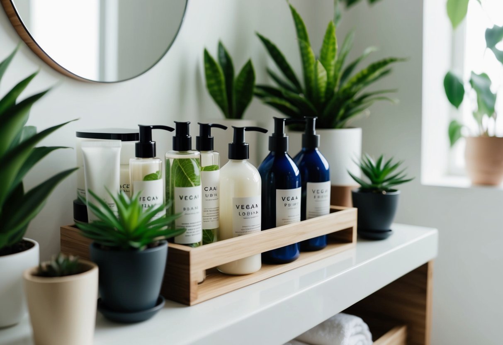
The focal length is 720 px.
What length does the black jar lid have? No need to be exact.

about 9 centimeters

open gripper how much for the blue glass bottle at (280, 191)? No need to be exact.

about 5 centimeters

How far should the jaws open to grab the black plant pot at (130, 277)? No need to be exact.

about 7 centimeters

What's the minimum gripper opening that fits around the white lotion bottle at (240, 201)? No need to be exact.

about 5 centimeters

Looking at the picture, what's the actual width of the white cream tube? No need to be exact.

about 4 centimeters

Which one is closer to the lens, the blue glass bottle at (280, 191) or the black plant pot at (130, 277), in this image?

the black plant pot

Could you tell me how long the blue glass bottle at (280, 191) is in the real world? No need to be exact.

about 21 centimeters

